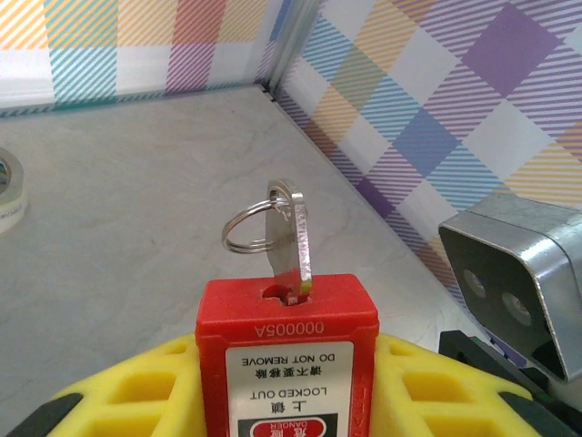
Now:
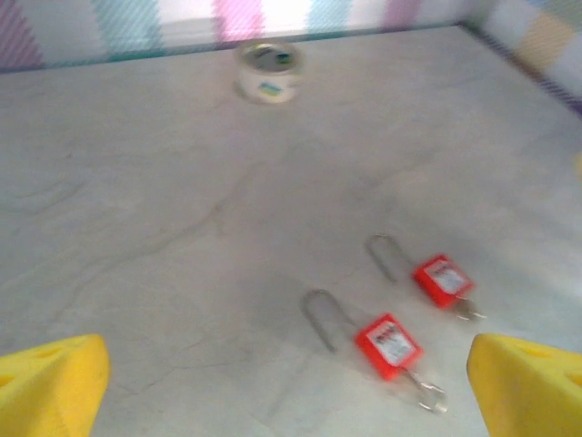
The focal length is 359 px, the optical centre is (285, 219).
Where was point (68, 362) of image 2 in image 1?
on the gripper
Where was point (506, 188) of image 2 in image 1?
hidden
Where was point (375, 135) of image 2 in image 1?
[136, 272]
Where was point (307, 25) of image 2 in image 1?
[52, 92]
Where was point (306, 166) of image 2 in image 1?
[17, 357]
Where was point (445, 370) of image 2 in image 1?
out of view
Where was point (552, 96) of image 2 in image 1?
[342, 178]
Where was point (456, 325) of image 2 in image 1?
out of view
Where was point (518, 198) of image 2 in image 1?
hidden
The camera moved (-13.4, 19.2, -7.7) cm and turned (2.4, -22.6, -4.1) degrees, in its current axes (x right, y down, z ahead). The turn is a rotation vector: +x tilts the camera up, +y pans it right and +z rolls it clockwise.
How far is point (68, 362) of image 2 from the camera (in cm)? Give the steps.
Match in image 1: it moves with the camera, so can't triangulate
Estimated depth ≈ 7.8 cm
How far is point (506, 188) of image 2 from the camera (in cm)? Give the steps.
Match in image 1: hidden, so can't triangulate
Estimated depth ≈ 47.9 cm
